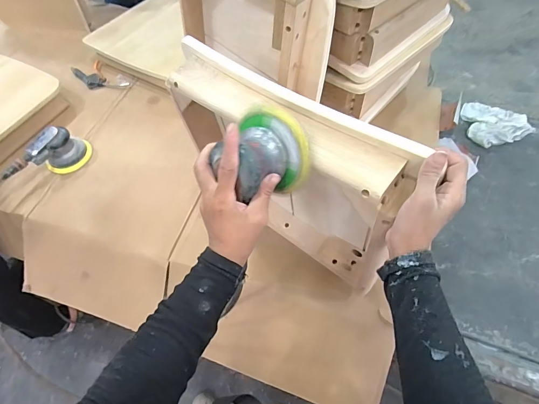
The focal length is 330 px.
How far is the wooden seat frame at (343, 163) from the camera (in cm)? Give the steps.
Endpoints: (168, 77), (412, 190)
True size ≈ 44.9 cm
Size in pixels = √((412 - 168)² + (190 - 77)²) = 269 px
Depth = focal length · true size / size in pixels = 330 · 44.9 / 269 = 55.1 cm
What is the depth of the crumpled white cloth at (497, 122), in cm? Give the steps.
Endpoints: (459, 113), (535, 131)
True size ≈ 21.3 cm
Size in pixels = √((535 - 459)² + (131 - 113)²) = 78 px
Depth = focal length · true size / size in pixels = 330 · 21.3 / 78 = 90.1 cm
